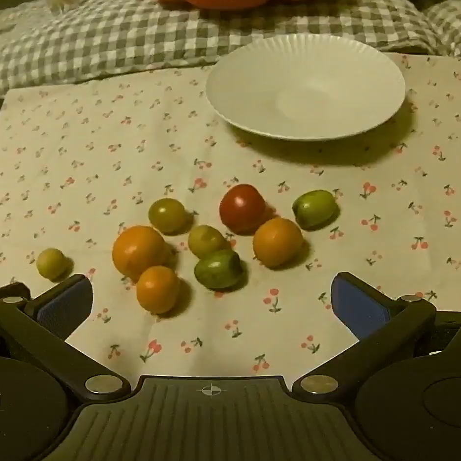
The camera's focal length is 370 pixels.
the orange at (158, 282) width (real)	30 mm
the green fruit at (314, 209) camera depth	275 mm
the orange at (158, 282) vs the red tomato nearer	the orange
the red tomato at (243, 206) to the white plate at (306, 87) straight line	204 mm
